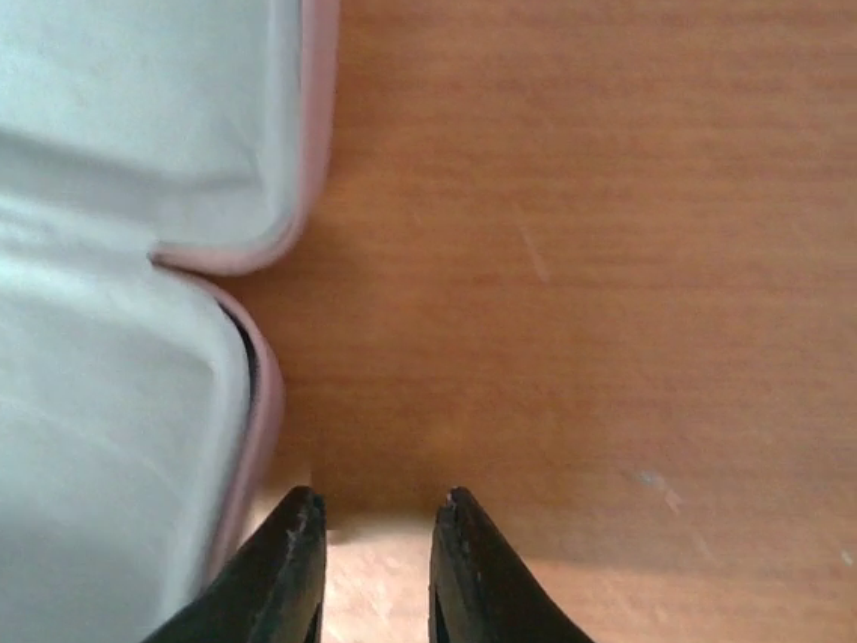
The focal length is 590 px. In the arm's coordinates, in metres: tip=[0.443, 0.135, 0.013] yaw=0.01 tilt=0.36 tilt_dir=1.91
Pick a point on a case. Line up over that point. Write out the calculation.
Case: at (112, 116)
Spot straight below the gripper: (385, 503)
Error right in the image ≈ -0.039 m
Error up in the image ≈ 0.063 m
Image right, in the arm's axes = (cos(yaw), sin(yaw)) = (cos(0.01), sin(0.01)) = (1.000, 0.010)
Image up, in the arm's axes = (-sin(yaw), cos(yaw)) = (-0.010, 1.000)
Move = error right × image right + error up × image up = -0.039 × (1.000, 0.010) + 0.063 × (-0.010, 1.000) = (-0.040, 0.063) m
Goal = tip + move = (0.443, 0.135) + (-0.040, 0.063) = (0.403, 0.198) m
Distance to move = √((-0.040)² + 0.063²) = 0.075 m
Lined up before the move (within 0.02 m)? 0.075 ≥ 0.02, so no
